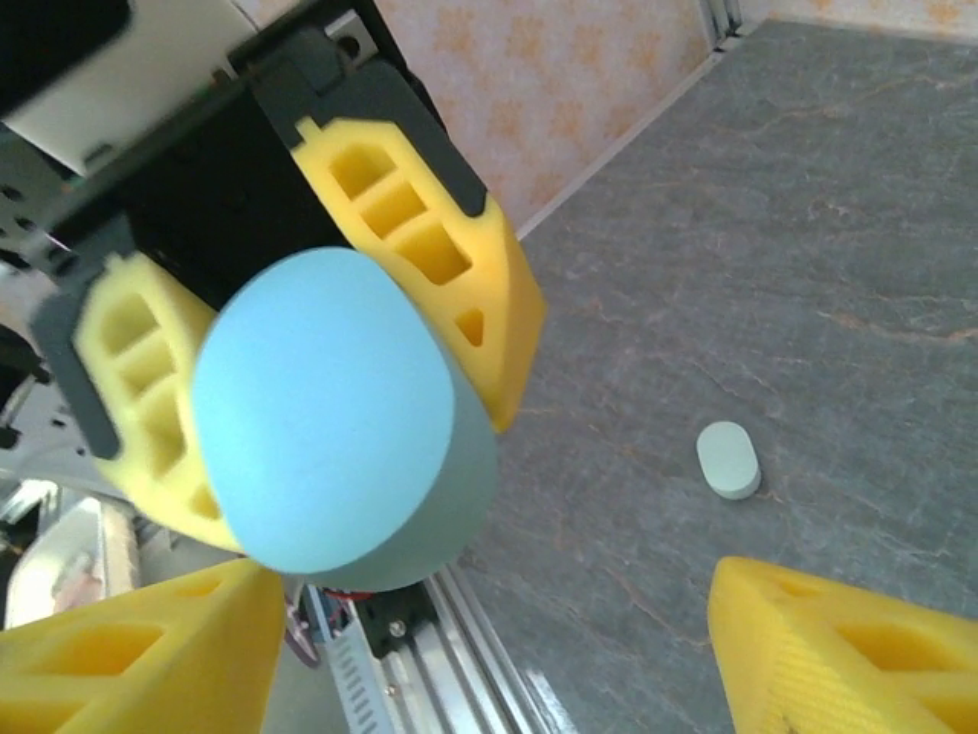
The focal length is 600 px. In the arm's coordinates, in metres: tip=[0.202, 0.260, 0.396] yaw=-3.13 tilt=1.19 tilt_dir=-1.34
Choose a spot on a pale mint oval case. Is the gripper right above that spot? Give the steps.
Pale mint oval case: at (344, 428)
Going straight down, the gripper lands at: (497, 586)
Error right in the picture: about -0.006 m
Error up in the picture: about 0.012 m
Picture right, in the arm's axes = (cos(yaw), sin(yaw)) = (cos(-3.13), sin(-3.13)) = (-1.000, -0.012)
Picture up, in the arm's axes = (-sin(yaw), cos(yaw)) = (0.012, -1.000)
Move = error right * picture right + error up * picture up = -0.006 * (-1.000, -0.012) + 0.012 * (0.012, -1.000) = (0.006, -0.012) m
Target = tip + move = (0.202, 0.260) + (0.006, -0.012) = (0.208, 0.248) m
Length of the move = sqrt(0.006^2 + (-0.012)^2) = 0.013 m
Lined up (within 0.02 m)? 0.013 < 0.02, so yes
